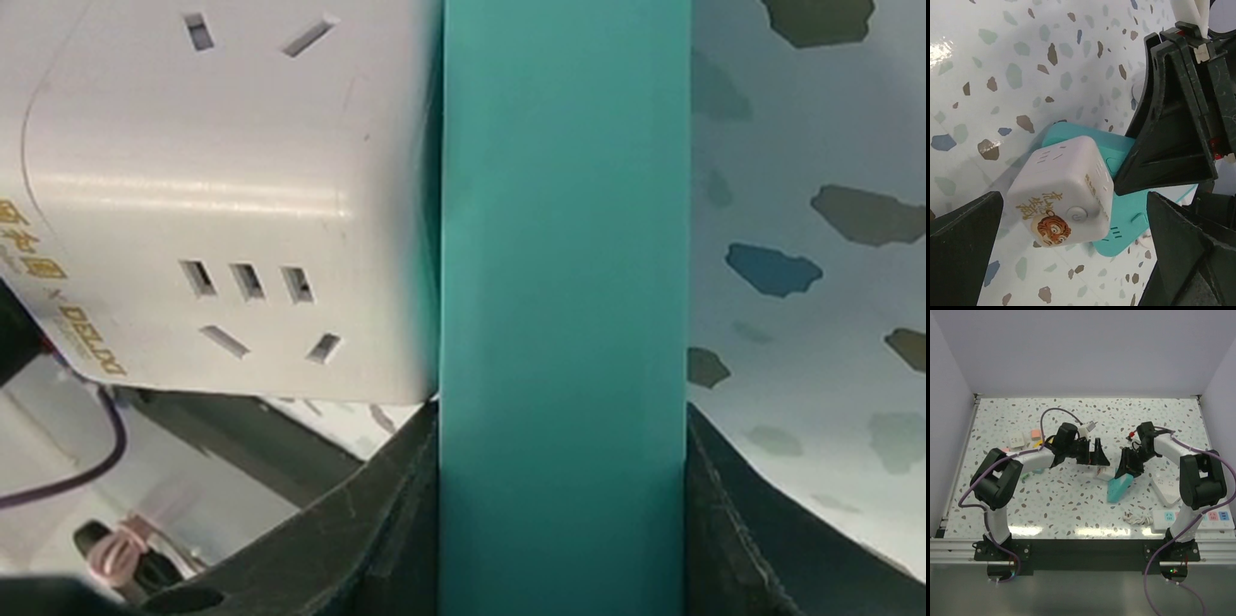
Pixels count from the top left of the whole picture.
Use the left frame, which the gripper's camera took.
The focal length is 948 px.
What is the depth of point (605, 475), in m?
0.112
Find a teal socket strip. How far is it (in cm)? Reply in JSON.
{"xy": [564, 312], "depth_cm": 11.2}
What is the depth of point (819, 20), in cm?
12.9
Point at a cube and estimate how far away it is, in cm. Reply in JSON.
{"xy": [192, 144], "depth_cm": 10.3}
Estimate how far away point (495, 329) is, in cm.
11.3
